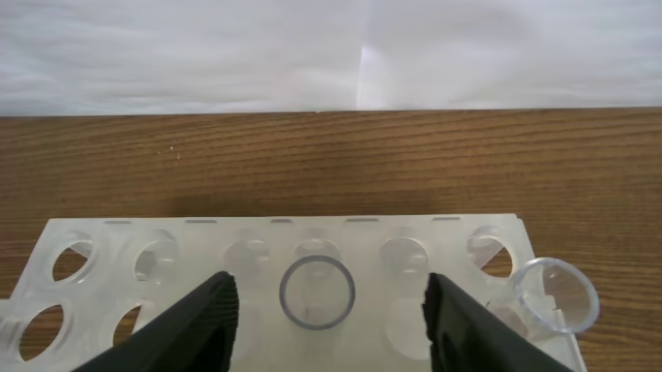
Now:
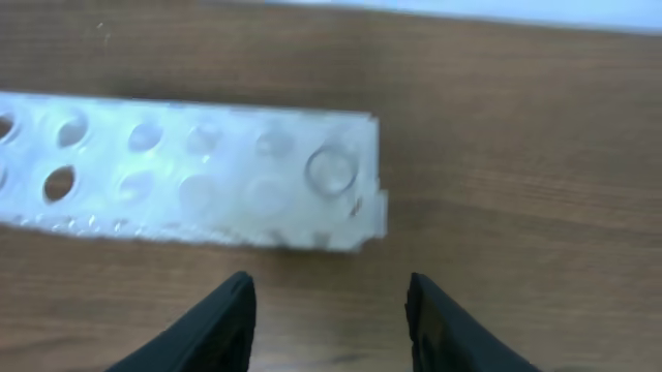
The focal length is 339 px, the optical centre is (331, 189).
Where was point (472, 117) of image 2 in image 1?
[562, 205]
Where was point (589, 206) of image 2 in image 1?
out of view
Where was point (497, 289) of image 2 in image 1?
out of view
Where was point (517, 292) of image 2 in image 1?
out of view
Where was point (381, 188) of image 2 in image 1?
hidden
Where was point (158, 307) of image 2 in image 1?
out of view
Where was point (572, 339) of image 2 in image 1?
out of view
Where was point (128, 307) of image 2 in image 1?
out of view
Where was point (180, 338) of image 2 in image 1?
on the gripper
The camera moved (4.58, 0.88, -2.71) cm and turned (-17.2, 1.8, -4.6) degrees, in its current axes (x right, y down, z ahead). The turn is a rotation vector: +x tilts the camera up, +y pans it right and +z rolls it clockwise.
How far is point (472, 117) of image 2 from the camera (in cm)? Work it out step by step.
Same point in image 1: (562, 205)
Lens distortion: small
Corrected for the turn = (562, 205) rotated by (17.2, -1.8, 4.6) degrees = (554, 121)
Shift in x = 554 - 472 = 82 px
Pixels from centre = 554 - 331 = 223 px
Depth = (focal length * move right - pixels from centre * move ahead) / shift = (339 * 4.58 - 223 * (-2.71)) / 82 = (1552.62 - (-604.33)) / 82 = 2156.95 / 82 = 26.3 cm
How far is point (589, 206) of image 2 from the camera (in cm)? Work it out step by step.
Same point in image 1: out of view, so can't triangulate
Depth: about 24.2 cm
